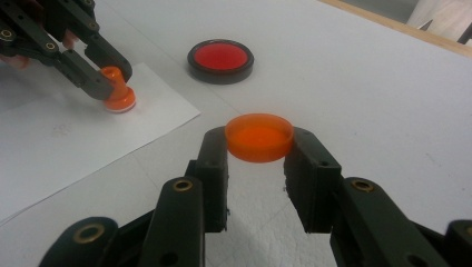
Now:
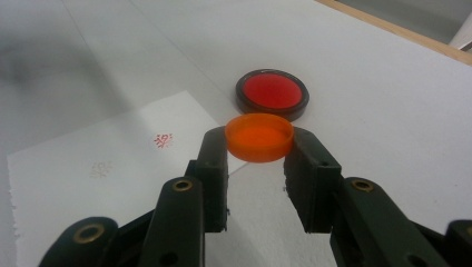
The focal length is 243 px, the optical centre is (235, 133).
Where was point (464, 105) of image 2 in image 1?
[389, 60]
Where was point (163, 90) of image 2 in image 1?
hidden
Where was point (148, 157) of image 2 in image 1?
[108, 117]
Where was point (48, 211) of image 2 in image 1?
[14, 165]
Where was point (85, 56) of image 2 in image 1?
hidden
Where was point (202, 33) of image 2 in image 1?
[158, 14]
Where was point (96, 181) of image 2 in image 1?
[59, 139]
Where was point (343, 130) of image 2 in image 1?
[284, 85]
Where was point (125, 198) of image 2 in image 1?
[87, 150]
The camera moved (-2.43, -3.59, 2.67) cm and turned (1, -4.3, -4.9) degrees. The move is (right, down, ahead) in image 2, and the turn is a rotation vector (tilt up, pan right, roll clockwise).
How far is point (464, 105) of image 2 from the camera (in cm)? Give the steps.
Match in image 1: (389, 60)
Lens distortion: small
Without the rotation = (389, 60) rotated by (-1, 4.3, 4.9) degrees = (421, 76)
Parallax in x = 421 - 464 = -43 px
Pixels from centre = 421 - 235 = 186 px
Depth = (focal length * move right - pixels from centre * move ahead) / parallax = (243 * (-2.43) - 186 * 2.67) / (-43) = (-590.49 - 496.62) / (-43) = -1087.11 / (-43) = 25.3 cm
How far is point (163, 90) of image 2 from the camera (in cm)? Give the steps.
Match in image 1: hidden, so can't triangulate
Depth by eye ~ 23.8 cm
